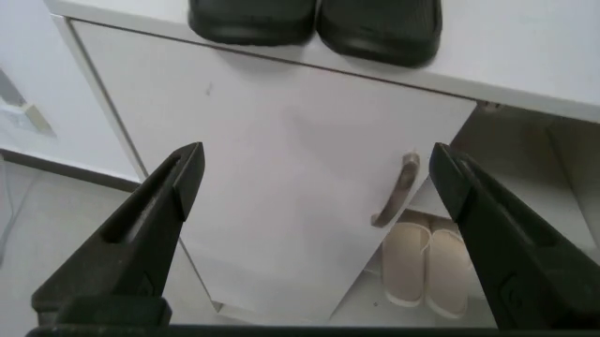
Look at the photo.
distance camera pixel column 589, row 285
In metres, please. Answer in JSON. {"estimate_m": 0.07}
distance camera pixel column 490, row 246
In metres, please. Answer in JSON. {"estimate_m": 0.09}
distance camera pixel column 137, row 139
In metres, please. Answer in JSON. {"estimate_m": 0.32}
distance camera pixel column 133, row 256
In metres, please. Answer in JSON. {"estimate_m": 0.07}
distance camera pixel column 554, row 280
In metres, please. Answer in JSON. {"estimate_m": 0.07}
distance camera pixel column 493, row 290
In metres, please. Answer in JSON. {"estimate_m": 0.09}
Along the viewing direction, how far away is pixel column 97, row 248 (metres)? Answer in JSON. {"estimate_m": 0.07}
